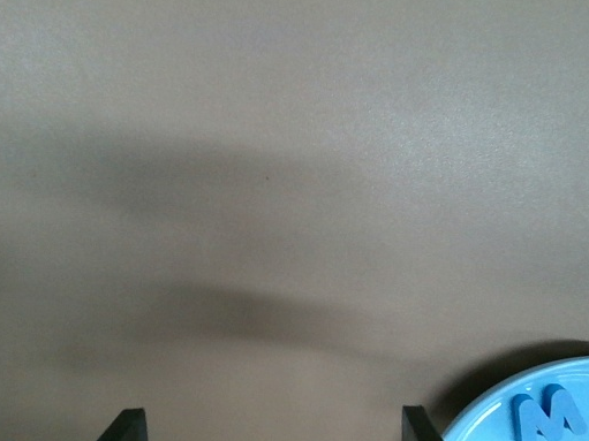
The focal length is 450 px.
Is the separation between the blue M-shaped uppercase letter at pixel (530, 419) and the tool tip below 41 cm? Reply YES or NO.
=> YES
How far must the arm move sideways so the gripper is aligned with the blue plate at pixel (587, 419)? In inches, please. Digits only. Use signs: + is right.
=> 7.0
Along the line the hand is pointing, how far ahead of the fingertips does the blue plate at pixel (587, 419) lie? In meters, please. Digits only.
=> 0.088
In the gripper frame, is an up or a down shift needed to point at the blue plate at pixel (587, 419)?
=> down
